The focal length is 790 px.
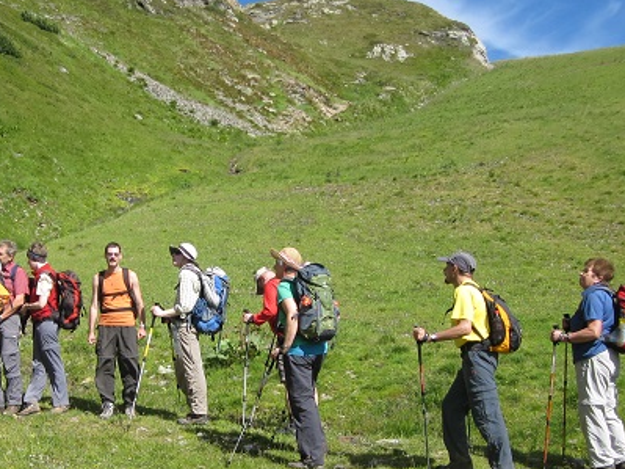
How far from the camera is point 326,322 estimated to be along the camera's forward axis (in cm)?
1100

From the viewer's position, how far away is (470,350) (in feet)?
34.1

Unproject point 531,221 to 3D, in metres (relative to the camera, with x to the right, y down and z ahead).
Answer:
(8.61, -0.43, 33.02)

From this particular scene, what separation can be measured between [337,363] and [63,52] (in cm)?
5118

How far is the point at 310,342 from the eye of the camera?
11114 millimetres

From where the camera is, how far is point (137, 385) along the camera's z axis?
537 inches

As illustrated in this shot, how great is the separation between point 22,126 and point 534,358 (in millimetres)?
33746

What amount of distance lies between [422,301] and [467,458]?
12.1 m

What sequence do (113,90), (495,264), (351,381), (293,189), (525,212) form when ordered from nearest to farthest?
(351,381)
(495,264)
(525,212)
(293,189)
(113,90)

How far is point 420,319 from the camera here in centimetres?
2056

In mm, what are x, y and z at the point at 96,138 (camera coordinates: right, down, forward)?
(-13274, -5876, 47685)

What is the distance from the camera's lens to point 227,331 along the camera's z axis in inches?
768

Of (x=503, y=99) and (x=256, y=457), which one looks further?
(x=503, y=99)

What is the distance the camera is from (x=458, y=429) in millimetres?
10489

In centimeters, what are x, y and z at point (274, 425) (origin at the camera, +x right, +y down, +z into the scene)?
(-67, 342, 1393)

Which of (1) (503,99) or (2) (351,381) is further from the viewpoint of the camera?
(1) (503,99)

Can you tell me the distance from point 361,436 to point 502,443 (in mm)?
4071

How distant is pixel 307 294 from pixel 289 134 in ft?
188

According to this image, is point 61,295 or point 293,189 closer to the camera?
point 61,295

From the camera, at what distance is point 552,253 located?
2857 centimetres

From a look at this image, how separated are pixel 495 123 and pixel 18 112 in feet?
101

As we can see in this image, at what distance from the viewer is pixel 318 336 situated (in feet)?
36.0

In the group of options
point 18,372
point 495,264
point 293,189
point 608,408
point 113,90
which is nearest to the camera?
point 608,408
